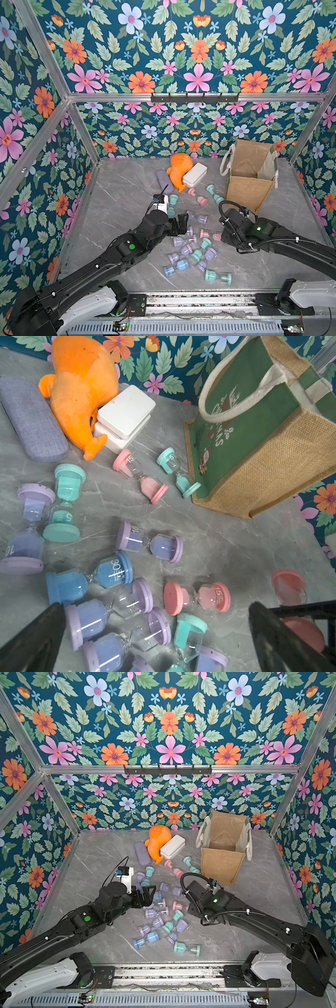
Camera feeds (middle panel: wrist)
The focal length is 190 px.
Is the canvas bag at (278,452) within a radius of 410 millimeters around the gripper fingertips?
yes

